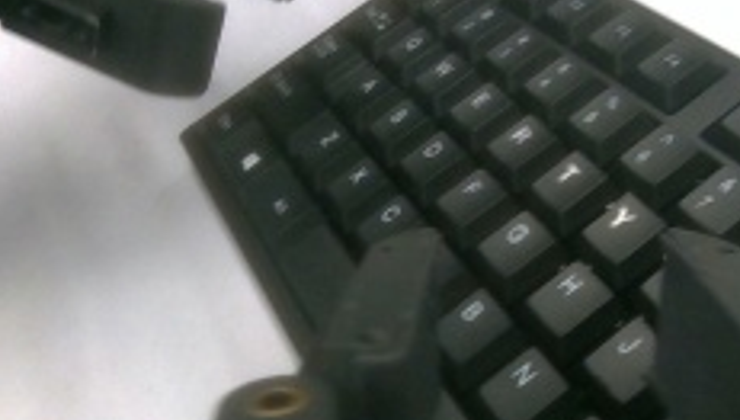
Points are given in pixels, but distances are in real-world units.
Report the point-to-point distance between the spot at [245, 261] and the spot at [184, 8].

10.8 centimeters

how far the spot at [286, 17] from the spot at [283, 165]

10.2 centimeters

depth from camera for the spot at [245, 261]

21.1 centimeters

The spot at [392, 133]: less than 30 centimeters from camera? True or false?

true

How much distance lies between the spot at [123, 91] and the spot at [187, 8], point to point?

19.4 centimeters

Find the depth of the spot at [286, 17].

28.3 centimeters

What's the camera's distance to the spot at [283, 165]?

20.3 centimeters

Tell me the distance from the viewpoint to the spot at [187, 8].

11.4 centimeters

